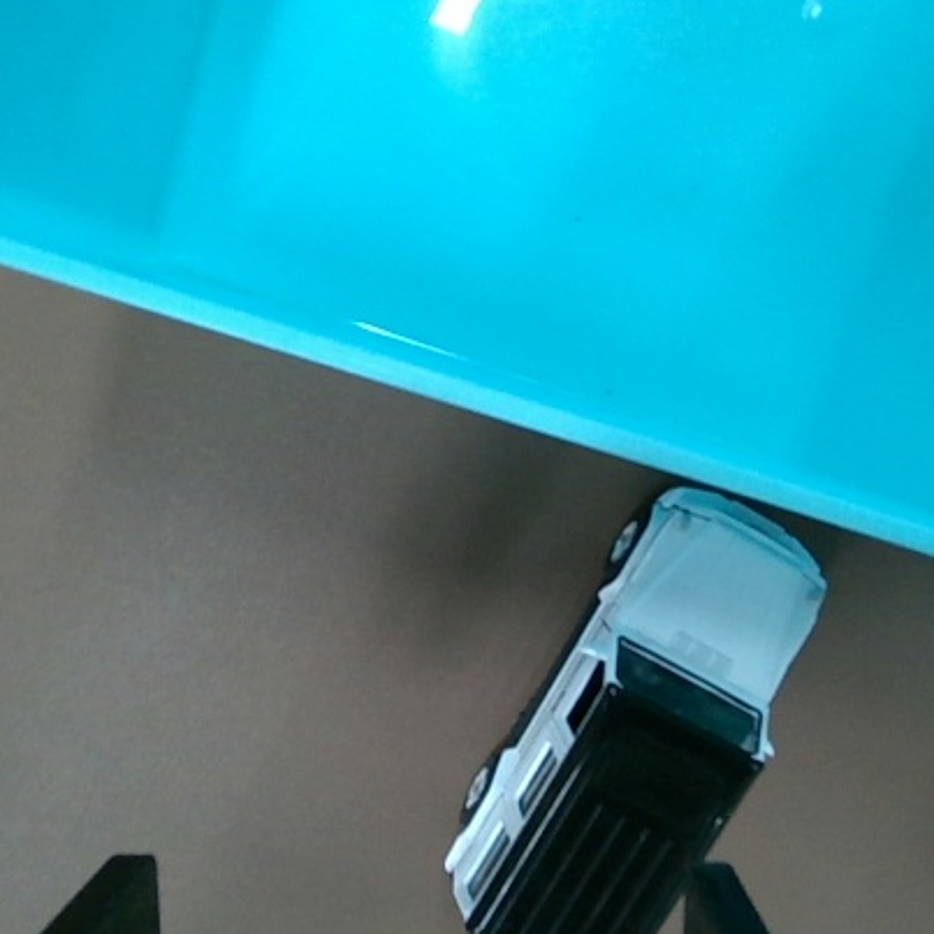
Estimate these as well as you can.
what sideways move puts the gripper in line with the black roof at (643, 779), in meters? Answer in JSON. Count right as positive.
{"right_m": 0.046}

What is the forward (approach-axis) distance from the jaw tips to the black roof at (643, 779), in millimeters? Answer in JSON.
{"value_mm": 39}

